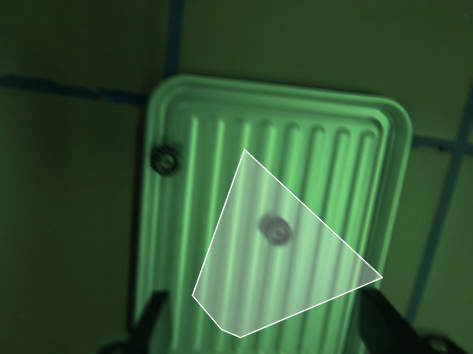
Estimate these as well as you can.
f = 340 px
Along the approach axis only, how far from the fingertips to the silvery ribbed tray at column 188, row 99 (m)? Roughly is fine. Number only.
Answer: 0.11
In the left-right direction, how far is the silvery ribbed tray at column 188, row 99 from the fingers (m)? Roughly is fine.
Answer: 0.05 left
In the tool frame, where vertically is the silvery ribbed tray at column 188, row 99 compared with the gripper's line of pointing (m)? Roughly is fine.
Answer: 0.10 up
